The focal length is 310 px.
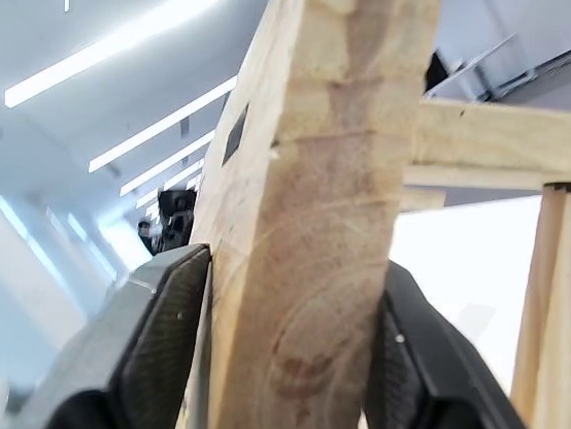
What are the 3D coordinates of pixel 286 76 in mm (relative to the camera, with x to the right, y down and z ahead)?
(0, -28, 66)

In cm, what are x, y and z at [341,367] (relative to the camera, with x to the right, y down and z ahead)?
(1.1, 3.1, 6.2)

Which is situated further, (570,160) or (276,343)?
(570,160)

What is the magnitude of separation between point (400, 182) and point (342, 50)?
29mm

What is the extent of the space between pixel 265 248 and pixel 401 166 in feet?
0.107

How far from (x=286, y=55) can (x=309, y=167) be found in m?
0.025

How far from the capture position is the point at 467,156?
4.23 inches

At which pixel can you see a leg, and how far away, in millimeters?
(555, 305), 129 millimeters

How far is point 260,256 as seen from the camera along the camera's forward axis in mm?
61

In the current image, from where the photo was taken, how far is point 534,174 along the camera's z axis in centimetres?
11.8

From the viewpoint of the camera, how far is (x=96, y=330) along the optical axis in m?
0.056

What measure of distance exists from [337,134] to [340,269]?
27mm

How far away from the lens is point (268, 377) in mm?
59

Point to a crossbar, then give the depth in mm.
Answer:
[504, 141], 110 mm

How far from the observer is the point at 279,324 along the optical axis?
0.198ft

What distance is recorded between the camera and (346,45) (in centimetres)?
6.7

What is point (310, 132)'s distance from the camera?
65 mm

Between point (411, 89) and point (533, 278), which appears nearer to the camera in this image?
point (411, 89)
